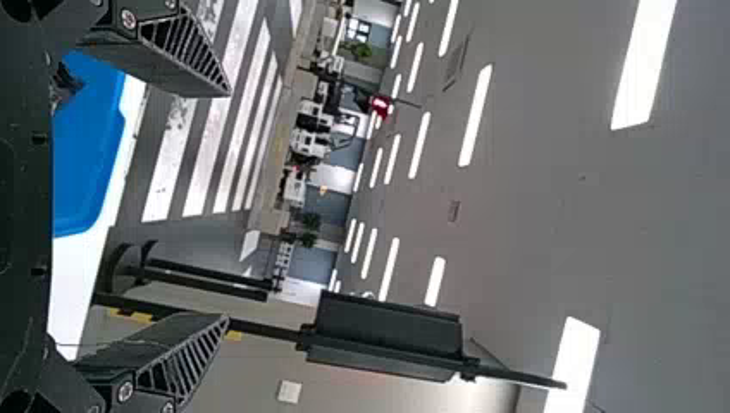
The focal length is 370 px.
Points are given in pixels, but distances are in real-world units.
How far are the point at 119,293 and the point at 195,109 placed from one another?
4.288 ft

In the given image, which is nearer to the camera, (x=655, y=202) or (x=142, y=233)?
(x=655, y=202)

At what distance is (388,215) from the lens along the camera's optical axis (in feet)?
23.800

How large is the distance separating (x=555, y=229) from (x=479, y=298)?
3.395 feet

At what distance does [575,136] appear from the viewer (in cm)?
254.1

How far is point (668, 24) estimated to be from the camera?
201.7 cm

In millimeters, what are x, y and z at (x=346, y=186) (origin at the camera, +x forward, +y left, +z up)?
(9112, 463, 432)

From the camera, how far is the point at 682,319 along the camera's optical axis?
5.200 ft

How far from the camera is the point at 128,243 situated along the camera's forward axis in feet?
7.025

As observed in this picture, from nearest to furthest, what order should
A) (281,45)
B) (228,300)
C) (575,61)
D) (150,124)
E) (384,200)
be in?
(150,124) → (228,300) → (575,61) → (281,45) → (384,200)

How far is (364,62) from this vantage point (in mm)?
8611

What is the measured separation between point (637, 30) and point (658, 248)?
135.7 centimetres

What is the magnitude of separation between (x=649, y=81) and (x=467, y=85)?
9.551 ft

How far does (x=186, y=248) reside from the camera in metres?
3.189

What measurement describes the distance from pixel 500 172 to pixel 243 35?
2.606m

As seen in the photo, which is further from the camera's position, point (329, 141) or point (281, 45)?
point (329, 141)

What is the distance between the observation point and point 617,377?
1.805m

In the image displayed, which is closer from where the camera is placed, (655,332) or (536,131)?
(655,332)

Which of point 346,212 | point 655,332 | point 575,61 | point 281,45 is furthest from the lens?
point 346,212

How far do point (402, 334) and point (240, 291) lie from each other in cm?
104.1

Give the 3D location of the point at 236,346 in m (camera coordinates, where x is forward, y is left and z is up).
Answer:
(2.169, 0.755, -0.834)

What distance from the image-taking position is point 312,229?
8951mm

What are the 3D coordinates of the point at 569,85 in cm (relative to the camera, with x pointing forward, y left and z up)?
(274.9, -150.8, 88.8)
